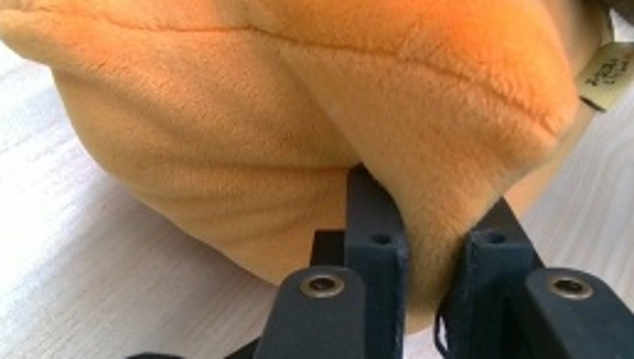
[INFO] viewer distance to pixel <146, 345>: 13.6 centimetres
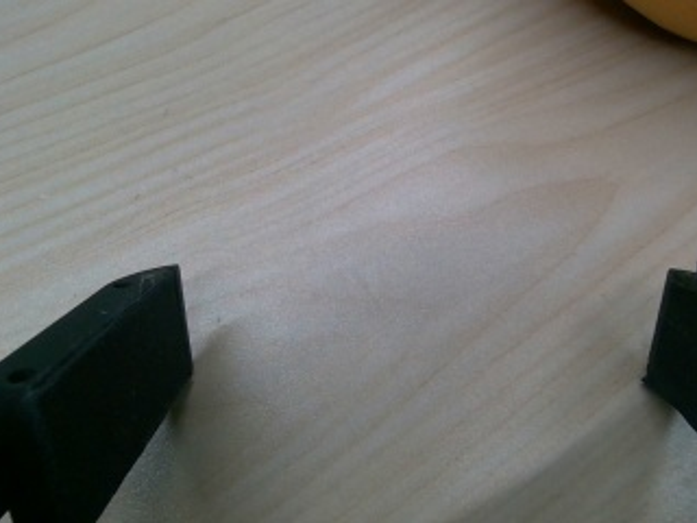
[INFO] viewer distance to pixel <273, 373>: 9.8 centimetres
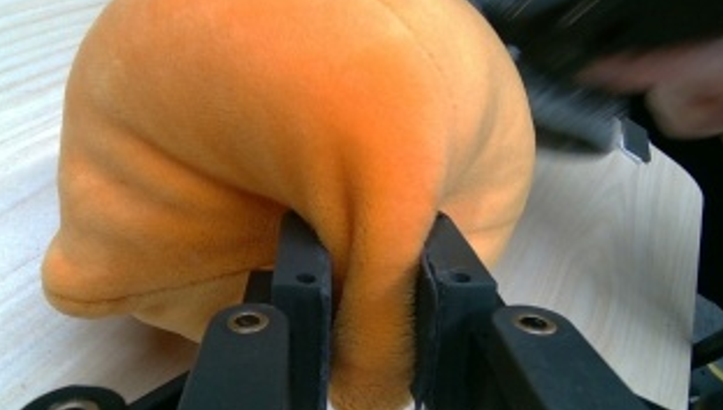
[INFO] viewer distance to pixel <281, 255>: 8.3 centimetres
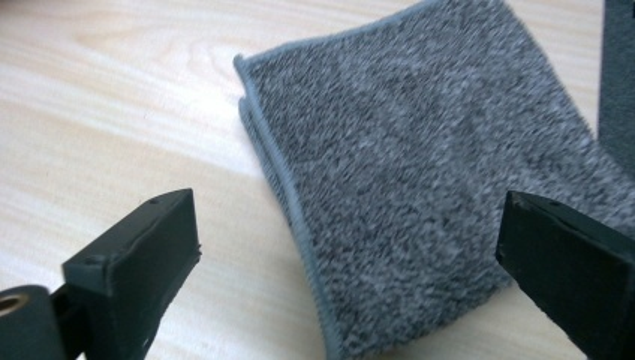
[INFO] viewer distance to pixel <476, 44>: 15.9 centimetres
